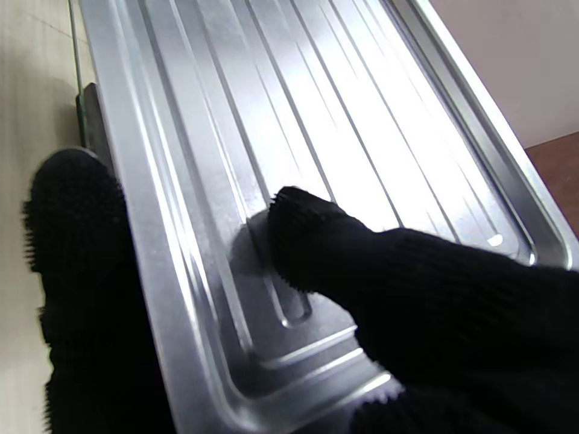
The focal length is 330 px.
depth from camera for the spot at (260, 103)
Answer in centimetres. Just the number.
13.8

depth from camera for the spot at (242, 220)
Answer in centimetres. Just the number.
11.5

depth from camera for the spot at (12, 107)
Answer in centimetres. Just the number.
16.0

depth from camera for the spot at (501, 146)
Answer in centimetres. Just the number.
16.1

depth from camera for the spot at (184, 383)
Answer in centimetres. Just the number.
7.8

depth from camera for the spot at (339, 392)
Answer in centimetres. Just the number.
10.1

